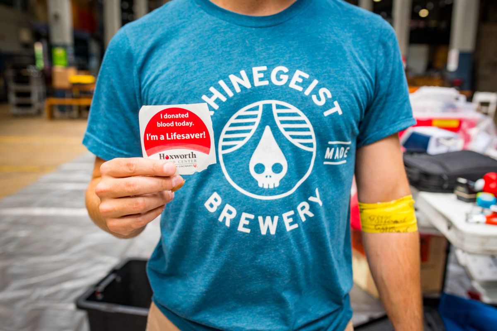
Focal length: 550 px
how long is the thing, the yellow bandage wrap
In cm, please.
I'd say 9.5 cm.
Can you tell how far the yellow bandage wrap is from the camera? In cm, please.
It's roughly 94.0 cm from the lens.
